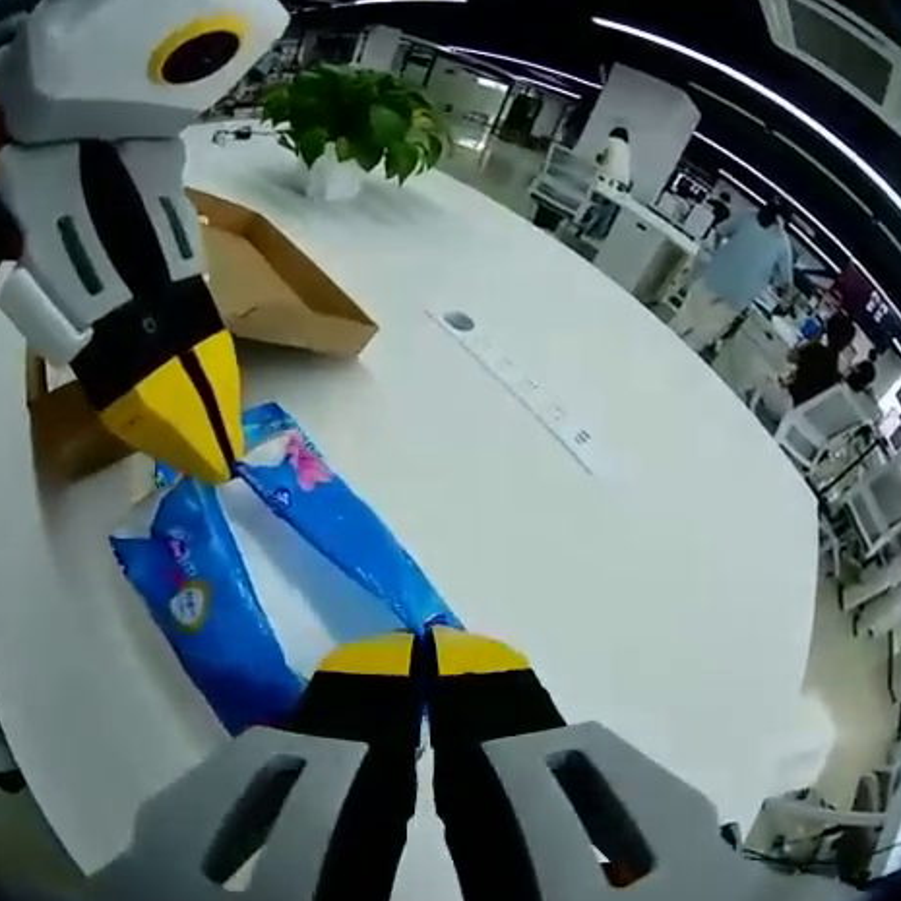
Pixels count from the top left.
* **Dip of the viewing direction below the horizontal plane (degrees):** 47
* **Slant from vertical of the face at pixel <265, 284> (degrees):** 61
